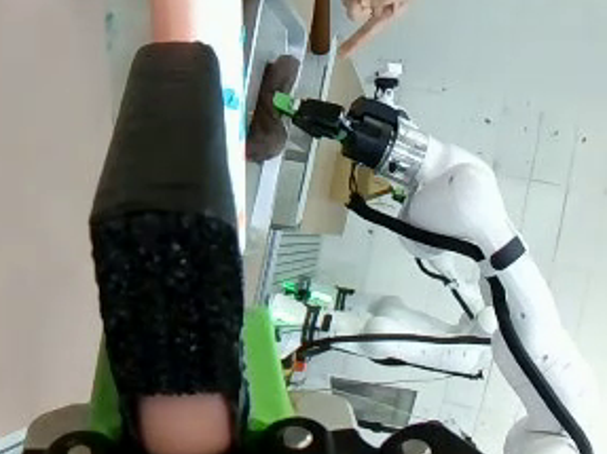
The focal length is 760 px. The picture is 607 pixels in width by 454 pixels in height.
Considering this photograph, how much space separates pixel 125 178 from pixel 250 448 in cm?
4.7

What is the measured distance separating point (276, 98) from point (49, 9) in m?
0.579

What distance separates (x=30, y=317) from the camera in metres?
0.548

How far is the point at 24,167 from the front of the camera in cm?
49.4

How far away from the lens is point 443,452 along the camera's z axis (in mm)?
107

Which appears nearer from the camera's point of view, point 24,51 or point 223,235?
point 223,235

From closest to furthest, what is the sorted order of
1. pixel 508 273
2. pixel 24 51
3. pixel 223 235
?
1. pixel 223 235
2. pixel 24 51
3. pixel 508 273

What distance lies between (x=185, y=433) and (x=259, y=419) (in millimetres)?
16

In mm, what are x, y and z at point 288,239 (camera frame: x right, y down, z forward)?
(-47, 43, 2529)

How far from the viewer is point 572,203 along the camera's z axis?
4.008 m

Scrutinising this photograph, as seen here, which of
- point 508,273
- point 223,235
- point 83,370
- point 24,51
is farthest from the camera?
point 508,273

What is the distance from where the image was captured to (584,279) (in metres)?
3.952

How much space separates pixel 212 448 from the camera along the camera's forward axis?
10.6 centimetres

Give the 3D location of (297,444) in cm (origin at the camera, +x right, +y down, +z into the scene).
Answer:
(0.0, 3.2, 10.8)

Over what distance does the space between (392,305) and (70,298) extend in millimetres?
3278

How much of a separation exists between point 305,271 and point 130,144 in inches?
113.17

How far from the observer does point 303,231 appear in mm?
2586

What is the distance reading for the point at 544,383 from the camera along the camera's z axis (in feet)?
3.104

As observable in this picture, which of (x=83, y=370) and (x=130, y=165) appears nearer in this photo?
(x=130, y=165)

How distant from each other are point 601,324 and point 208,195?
417.3cm

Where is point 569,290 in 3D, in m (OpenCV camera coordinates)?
(1.445, 0.353, 3.973)

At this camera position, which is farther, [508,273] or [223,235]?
[508,273]

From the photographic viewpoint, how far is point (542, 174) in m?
4.077
